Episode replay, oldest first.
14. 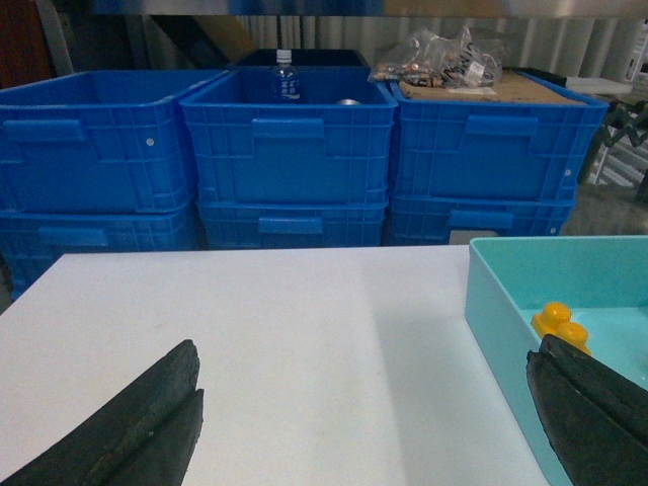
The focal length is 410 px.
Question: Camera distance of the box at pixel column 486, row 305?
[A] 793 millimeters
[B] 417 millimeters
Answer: [B]

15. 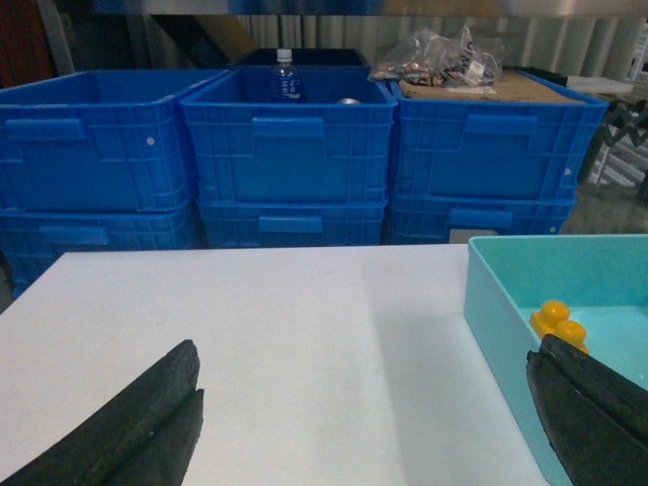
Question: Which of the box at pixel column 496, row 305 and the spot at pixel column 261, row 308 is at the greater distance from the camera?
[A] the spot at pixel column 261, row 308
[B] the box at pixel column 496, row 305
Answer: [A]

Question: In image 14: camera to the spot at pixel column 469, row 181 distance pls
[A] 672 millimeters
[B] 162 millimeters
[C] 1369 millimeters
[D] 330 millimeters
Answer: [A]

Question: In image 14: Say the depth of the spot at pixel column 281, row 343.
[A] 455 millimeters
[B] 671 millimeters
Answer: [A]

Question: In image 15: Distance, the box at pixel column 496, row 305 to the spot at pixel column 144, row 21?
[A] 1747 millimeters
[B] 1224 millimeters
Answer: [B]

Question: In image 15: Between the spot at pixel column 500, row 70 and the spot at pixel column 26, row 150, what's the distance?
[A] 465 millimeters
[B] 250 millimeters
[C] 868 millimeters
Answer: [C]

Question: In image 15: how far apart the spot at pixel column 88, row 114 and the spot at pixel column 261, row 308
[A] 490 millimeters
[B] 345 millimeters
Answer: [B]

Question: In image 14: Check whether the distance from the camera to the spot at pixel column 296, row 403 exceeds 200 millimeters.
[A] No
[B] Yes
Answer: [B]

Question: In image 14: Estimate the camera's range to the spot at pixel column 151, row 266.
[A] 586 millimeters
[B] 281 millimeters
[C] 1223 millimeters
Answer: [A]

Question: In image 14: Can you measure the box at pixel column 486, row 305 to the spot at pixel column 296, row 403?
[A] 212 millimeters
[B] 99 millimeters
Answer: [A]

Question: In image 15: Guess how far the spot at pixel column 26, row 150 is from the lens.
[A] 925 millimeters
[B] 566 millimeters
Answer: [B]

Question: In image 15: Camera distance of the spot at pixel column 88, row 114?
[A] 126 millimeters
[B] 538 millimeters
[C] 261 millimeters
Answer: [B]

